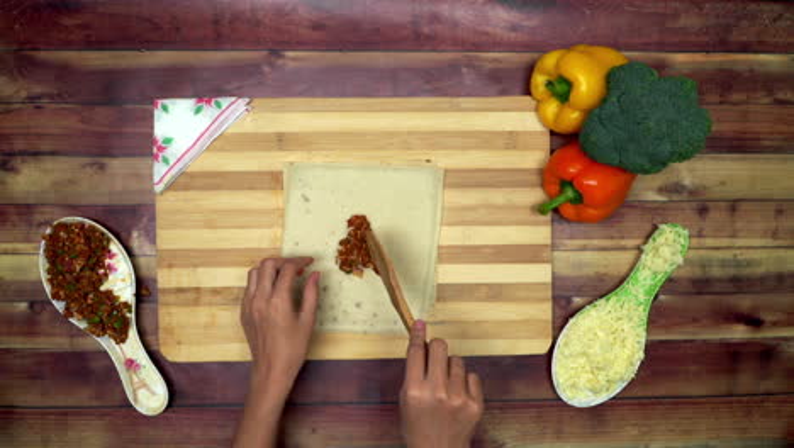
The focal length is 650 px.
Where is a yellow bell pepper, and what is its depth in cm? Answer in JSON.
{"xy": [572, 84], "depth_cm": 60.0}
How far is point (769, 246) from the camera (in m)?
0.691
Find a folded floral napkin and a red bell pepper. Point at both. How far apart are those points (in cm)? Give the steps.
Folded floral napkin: pixel (189, 131), depth ~ 64.6 cm
Red bell pepper: pixel (582, 185), depth ~ 60.9 cm
Gap in the image plane ~ 38.8 cm
Depth gap = 64.6 - 60.9 = 3.7 cm
Straight-line distance = sqrt(gap in the image plane**2 + depth gap**2) = sqrt(38.8**2 + 3.7**2) = 39.0 cm
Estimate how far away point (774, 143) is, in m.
0.688
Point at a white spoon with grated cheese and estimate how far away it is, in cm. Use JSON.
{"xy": [615, 326], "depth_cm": 66.5}
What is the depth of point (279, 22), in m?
0.660
